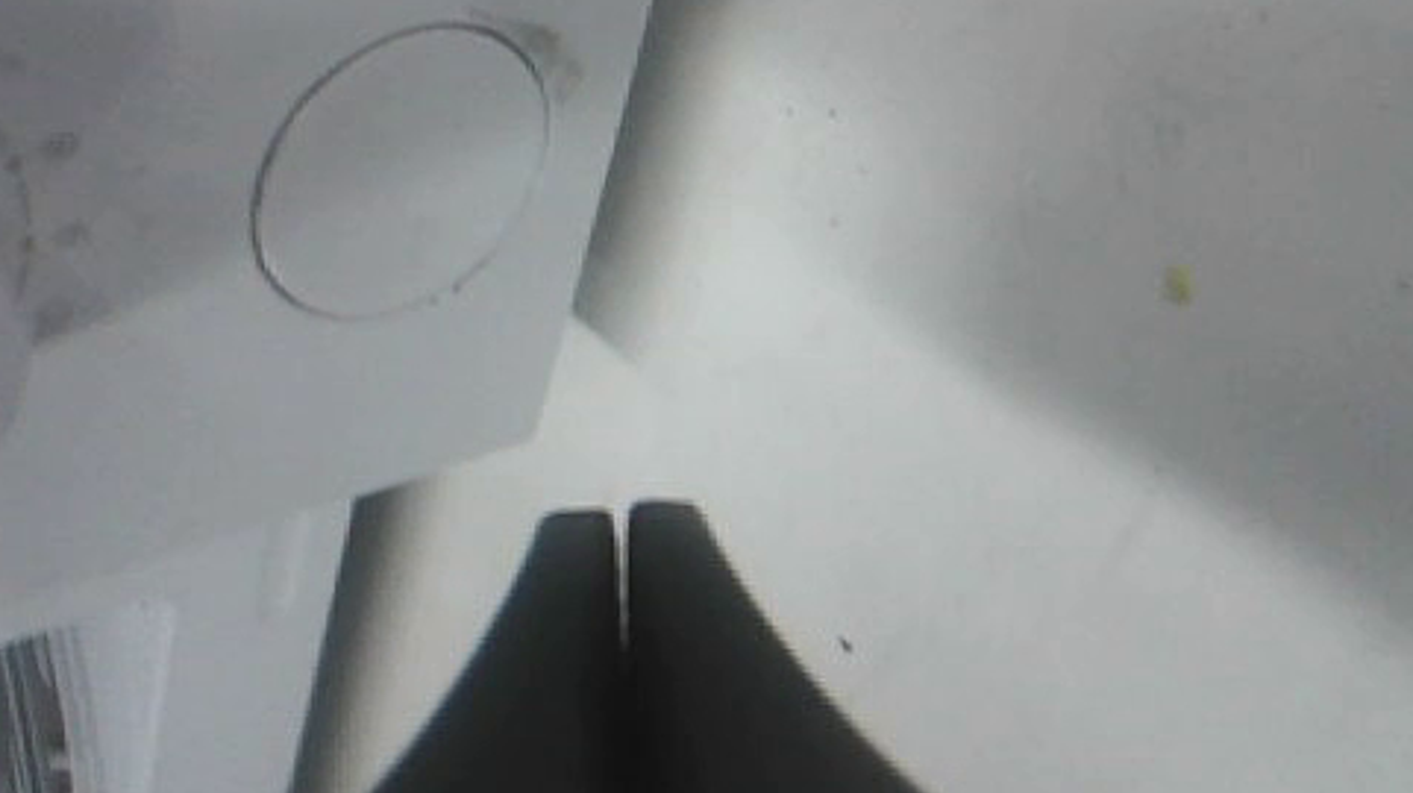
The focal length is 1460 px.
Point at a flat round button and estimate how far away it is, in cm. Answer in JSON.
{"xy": [406, 165], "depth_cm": 14.1}
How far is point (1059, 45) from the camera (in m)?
0.13
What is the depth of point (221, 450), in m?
0.15
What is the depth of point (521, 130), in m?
0.15
